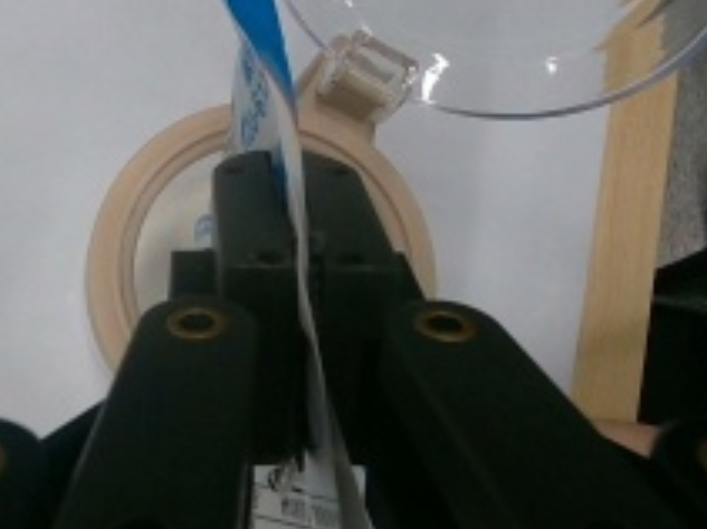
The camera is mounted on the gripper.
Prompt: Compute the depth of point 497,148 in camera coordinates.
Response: Depth: 11.9 inches.

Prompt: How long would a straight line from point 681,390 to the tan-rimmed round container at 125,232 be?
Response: Somewhere around 13.9 inches.

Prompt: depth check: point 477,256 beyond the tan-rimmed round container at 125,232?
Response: Yes

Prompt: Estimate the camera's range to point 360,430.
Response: Estimated at 3.5 inches.

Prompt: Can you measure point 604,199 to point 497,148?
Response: They're about 2.2 inches apart.

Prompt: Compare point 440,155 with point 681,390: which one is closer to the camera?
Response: I'd say point 440,155.

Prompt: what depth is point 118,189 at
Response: Around 6.0 inches.

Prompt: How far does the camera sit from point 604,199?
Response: Around 12.7 inches.

